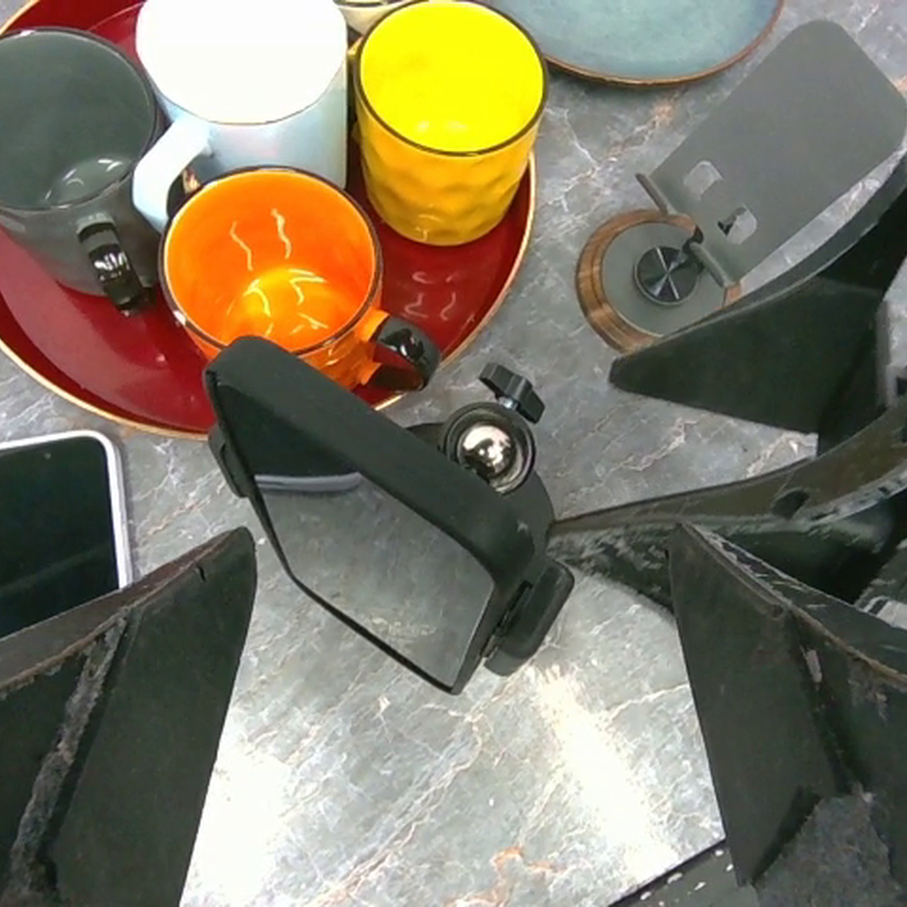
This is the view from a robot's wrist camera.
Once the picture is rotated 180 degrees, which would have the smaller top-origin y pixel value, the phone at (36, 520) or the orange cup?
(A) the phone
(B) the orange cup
A
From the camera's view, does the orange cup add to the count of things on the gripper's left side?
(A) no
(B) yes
B
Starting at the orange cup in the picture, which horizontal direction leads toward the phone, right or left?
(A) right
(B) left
B
